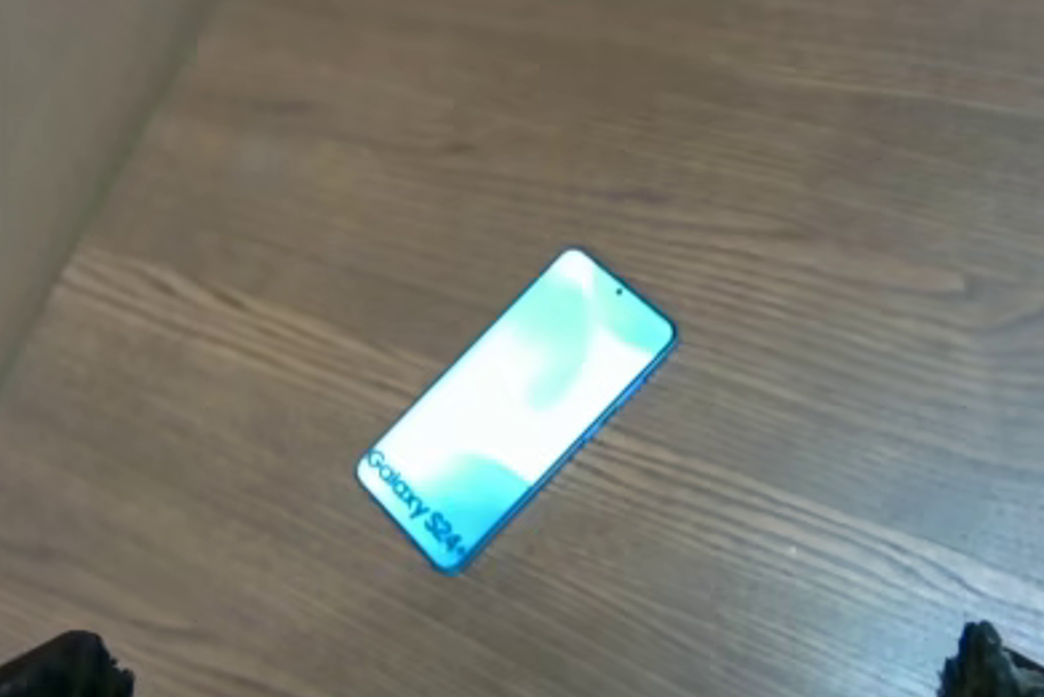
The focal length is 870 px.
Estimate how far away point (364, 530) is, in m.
0.424
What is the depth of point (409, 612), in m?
0.407
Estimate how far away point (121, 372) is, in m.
0.484
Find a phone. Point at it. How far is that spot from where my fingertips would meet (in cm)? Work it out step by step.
Where the fingertips would meet: at (533, 682), depth: about 9.5 cm
Phone: at (471, 452), depth: about 41.3 cm
Ahead = object depth - fingertip depth = 41.3 - 9.5 = 31.8 cm
Right of the fingertips: about -3.3 cm
Down from the fingertips: about 0.3 cm
Total distance = sqrt(ahead^2 + right^2 + down^2) = sqrt(31.8^2 + (-3.3)^2 + 0.3^2) = 32.0 cm
